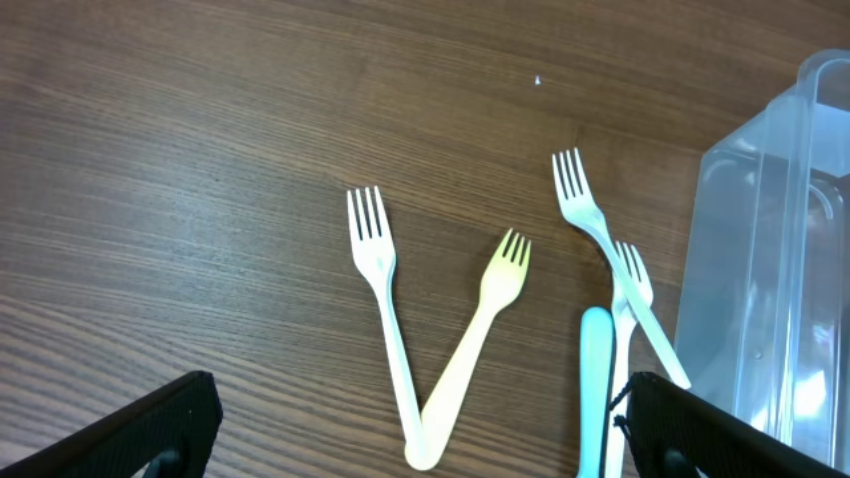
Operator: In a left-right flipped copy of this picture, which side would the white plastic fork at (579, 210) be on relative to the plain white fork at (373, 250), right or left?
Robot: left
Operator: Suppose an object were set at the exact midpoint of the plain white fork at (373, 250) and the white plastic fork at (579, 210). Would it show up left of the plain white fork at (373, 250) in the image?
Robot: no
